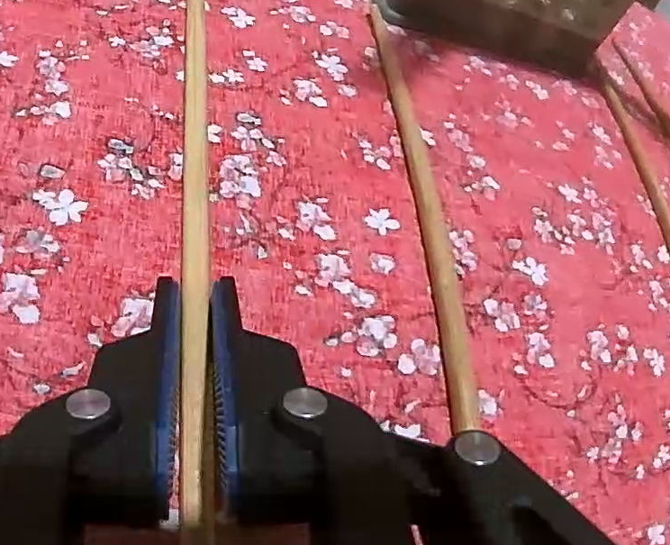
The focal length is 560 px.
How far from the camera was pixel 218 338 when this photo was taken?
10.1 cm

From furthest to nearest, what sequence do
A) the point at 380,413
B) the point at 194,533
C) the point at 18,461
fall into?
1. the point at 380,413
2. the point at 194,533
3. the point at 18,461

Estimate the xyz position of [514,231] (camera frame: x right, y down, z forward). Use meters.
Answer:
(0.062, -0.012, 0.185)

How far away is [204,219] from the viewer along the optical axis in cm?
13.8

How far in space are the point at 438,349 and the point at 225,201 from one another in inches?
2.81

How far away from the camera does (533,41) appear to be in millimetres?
243

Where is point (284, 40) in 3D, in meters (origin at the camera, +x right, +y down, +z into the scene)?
(-0.017, -0.085, 0.191)

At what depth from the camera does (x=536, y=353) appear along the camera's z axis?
164mm

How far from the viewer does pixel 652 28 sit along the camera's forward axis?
0.377m

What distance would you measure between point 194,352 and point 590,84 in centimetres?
25.4

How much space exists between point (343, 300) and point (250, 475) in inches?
3.07

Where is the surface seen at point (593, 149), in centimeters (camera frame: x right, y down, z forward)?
(12.2, -4.9, 23.4)

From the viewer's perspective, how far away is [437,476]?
8.1 centimetres

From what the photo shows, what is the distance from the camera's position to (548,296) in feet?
0.579

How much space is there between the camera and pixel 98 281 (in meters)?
0.123

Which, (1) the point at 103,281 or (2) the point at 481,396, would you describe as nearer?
(1) the point at 103,281

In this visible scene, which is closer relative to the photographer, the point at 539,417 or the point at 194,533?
the point at 194,533

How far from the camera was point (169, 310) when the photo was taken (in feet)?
0.350

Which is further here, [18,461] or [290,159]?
[290,159]

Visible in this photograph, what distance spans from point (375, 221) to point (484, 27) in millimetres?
129

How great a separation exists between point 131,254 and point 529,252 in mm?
128

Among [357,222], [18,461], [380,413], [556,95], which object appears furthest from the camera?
[556,95]
